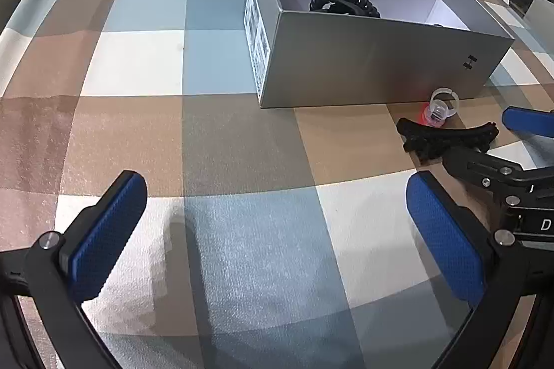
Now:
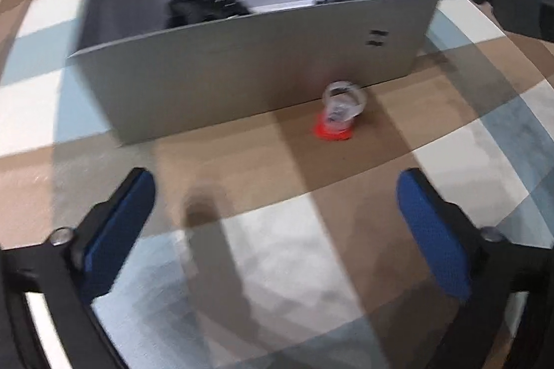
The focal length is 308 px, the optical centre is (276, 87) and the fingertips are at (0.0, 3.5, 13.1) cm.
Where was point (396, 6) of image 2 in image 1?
[486, 40]
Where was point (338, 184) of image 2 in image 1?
[436, 167]
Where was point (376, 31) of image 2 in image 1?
[472, 56]
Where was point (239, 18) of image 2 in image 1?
[387, 20]
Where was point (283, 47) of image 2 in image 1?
[415, 52]
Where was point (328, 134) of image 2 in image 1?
[429, 128]
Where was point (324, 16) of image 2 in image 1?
[441, 35]
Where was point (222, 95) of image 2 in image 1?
[361, 80]
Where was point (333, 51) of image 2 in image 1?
[440, 64]
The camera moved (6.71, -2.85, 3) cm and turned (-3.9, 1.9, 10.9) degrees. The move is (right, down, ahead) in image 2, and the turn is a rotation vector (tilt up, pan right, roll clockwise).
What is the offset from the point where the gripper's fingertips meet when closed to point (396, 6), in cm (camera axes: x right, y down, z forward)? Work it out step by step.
Same point in image 1: (486, 40)
Lens distortion: too large to triangulate
Depth ≈ 14.0 cm
Right of the camera ≈ 5.9 cm
Down from the camera ≈ -4.0 cm
Offset = (right, down, depth) - fingertips = (5.9, -4.0, 14.0) - (0.0, 3.5, 13.1) = (5.9, -7.5, 0.9) cm
Between the fingers? no
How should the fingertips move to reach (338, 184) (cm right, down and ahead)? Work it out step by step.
Same point in image 1: (436, 167)
Lens distortion: too large to triangulate
Depth ≈ 14.0 cm
Right of the camera ≈ 2.9 cm
Down from the camera ≈ 4.6 cm
Offset = (right, down, depth) - fingertips = (2.9, 4.6, 14.0) - (0.0, 3.5, 13.1) = (2.9, 1.1, 0.9) cm
Between the fingers? maybe
